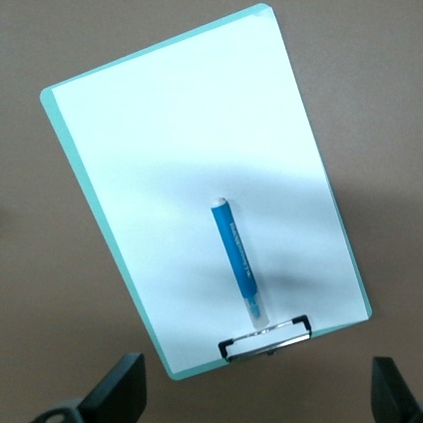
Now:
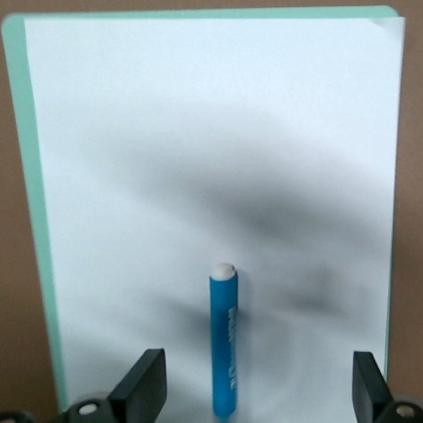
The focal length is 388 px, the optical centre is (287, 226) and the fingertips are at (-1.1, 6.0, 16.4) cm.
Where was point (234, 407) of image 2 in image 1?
[256, 289]
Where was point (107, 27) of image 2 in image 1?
[100, 77]
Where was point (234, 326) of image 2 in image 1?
[237, 235]
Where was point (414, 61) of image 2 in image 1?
[290, 30]
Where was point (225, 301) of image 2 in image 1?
[225, 219]
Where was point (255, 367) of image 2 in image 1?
[262, 263]
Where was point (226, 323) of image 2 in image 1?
[231, 233]
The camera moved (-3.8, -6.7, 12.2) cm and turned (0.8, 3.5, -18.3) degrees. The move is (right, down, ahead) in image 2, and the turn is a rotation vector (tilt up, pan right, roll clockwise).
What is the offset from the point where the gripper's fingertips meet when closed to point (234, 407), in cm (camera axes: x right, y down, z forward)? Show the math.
In image 1: (256, 289)
Lens distortion: small
With the camera's turn undone = (256, 289) rotated by (-0.8, -3.5, 18.3) degrees = (213, 278)
Shift in y = 278 − 407 = -129 px
Pixels from centre = 278 − 226 = 52 px
Depth = (focal length × move down − pixels from centre × move ahead) / shift = (388 × (-6.7) − 52 × 12.2) / (-129) = (-2599.6 − 634.4) / (-129) = -3234 / (-129) = 25.1 cm
Right of the camera = (x − centre x) × depth / focal length = (234 − 287) × 25.1 / 388 = -3.4 cm
Down from the camera = (y − centre y) × depth / focal length = (407 − 226) × 25.1 / 388 = 11.7 cm
Offset = (right, down, depth) − fingertips = (-3.4, 11.7, 25.1) − (-1.1, 6.0, 16.4) = (-2.3, 5.7, 8.7) cm
Would closing now pinch that exact spot? no
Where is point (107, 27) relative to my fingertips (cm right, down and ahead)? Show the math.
In image 1: (100, 77)
Lens distortion: small
With the camera's turn undone = (100, 77) rotated by (-0.8, -3.5, 18.3) degrees = (129, 23)
Shift in x = 129 − 107 = 22 px
Pixels from centre = 129 − 287 = -158 px
Depth = (focal length × move right − pixels from centre × move ahead) / shift = (388 × (-3.8) − (-158) × 12.2) / 22 = (-1474.4 − (-1927.6)) / 22 = 453.2 / 22 = 20.6 cm
Right of the camera ≈ -9.8 cm
Down from the camera ≈ -10.7 cm
Offset = (right, down, depth) − fingertips = (-9.8, -10.7, 20.6) − (-1.1, 6.0, 16.4) = (-8.7, -16.7, 4.2) cm
Would closing now pinch that exact spot? no
